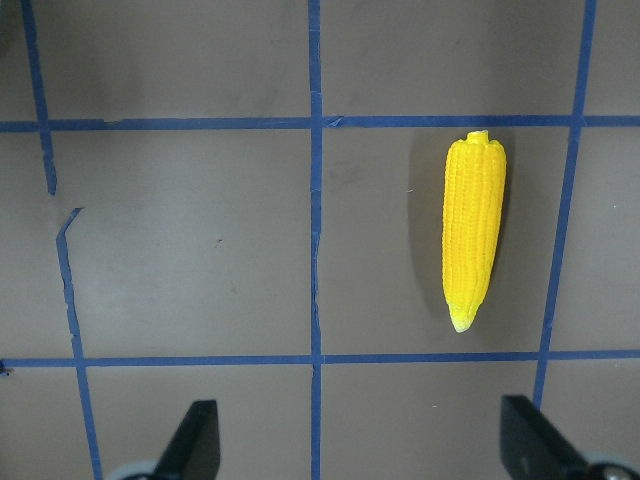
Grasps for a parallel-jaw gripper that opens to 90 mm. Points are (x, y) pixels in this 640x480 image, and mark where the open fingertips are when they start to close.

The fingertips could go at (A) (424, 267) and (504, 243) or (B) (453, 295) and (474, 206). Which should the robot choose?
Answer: A

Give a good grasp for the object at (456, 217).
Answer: [[429, 235], [500, 234]]

